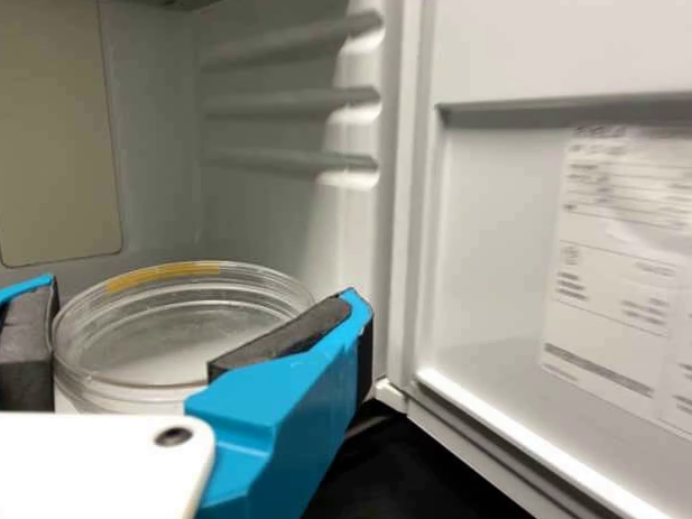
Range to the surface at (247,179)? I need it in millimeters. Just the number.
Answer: 483
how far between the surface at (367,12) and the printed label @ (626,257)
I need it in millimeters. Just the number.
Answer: 222
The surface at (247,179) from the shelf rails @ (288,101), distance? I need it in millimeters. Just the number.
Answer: 97
